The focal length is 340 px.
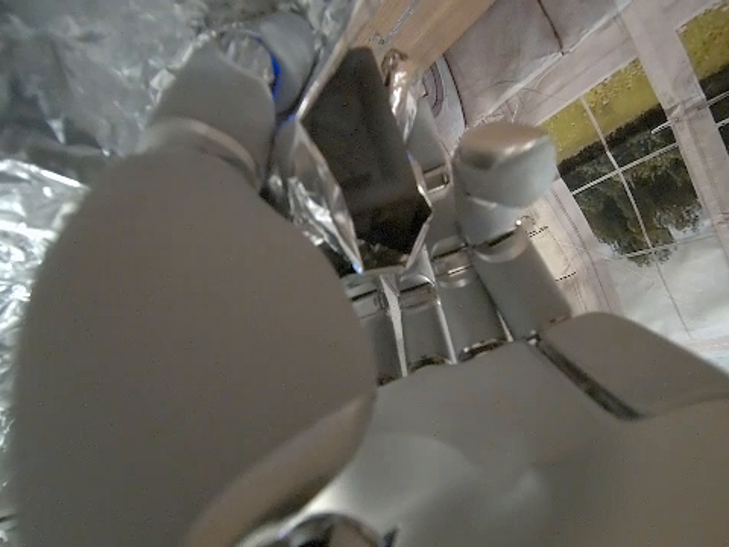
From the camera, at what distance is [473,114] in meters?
0.64

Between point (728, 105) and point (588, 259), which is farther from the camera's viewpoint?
point (588, 259)

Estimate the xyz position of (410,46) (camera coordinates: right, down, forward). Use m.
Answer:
(0.063, -0.278, 0.456)

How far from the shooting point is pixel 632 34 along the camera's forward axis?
446 millimetres

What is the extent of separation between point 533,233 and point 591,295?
15.5cm

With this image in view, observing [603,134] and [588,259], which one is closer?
[603,134]

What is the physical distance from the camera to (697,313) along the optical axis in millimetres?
506

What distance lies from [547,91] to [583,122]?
73 millimetres

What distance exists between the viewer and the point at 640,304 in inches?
22.25

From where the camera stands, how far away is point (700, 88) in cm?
42.2

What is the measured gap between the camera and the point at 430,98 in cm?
67.1

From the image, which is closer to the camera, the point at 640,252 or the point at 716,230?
the point at 716,230

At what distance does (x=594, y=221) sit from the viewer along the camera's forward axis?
578 mm

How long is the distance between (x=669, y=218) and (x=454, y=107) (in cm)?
39.4

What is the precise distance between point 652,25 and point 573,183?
21.0 cm

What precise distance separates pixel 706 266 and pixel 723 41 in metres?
0.27

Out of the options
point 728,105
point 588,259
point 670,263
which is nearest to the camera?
point 728,105

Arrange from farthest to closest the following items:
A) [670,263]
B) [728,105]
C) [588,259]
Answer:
[588,259]
[670,263]
[728,105]

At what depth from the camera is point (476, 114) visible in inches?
24.91

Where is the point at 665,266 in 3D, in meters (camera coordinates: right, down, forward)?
(0.481, -0.010, 0.513)

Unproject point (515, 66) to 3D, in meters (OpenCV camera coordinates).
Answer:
(0.251, -0.314, 0.552)

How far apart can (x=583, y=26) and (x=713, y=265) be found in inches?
14.49

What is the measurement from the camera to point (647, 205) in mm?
507
